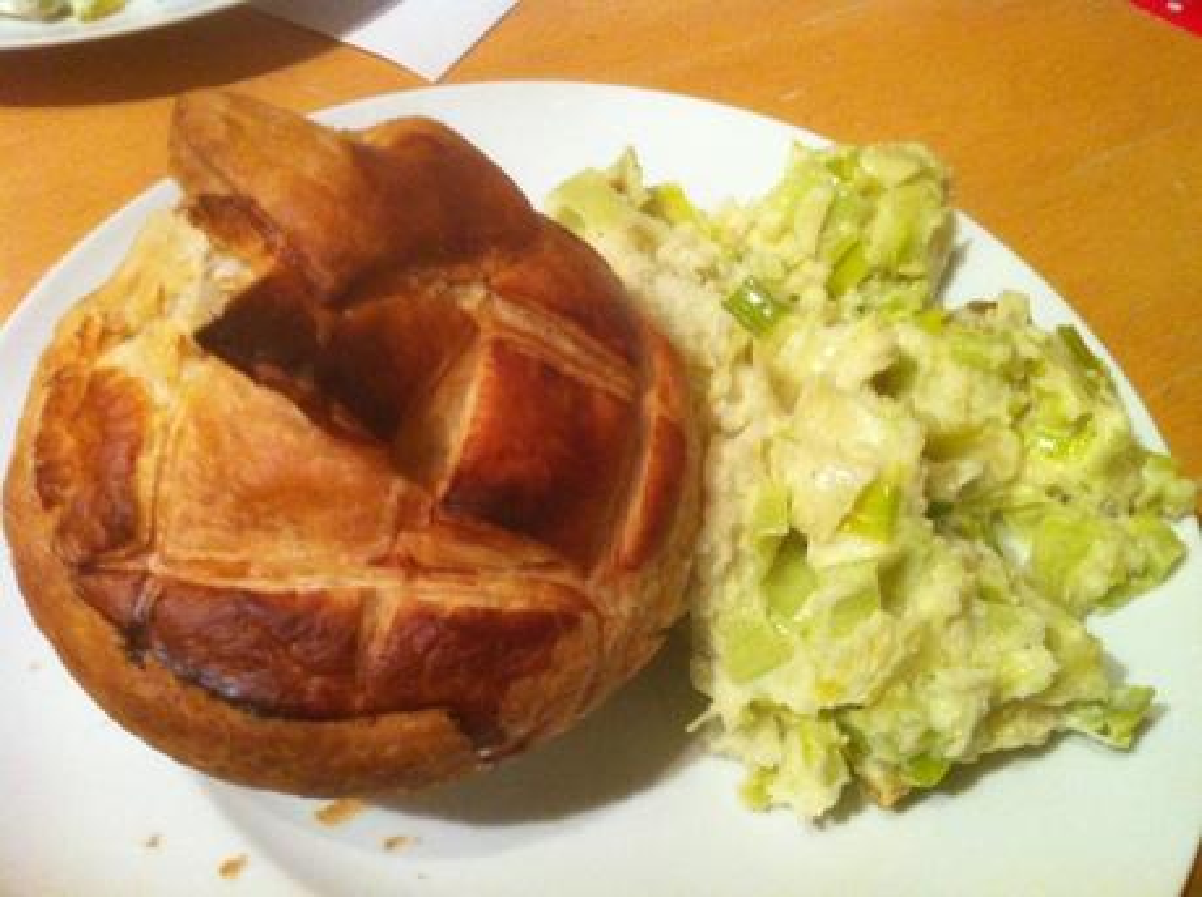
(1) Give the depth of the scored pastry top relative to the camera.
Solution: 13.9 in
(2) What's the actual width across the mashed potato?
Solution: 4.0 in
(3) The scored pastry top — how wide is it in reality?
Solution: 4.9 in
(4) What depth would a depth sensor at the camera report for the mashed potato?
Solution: 15.7 in
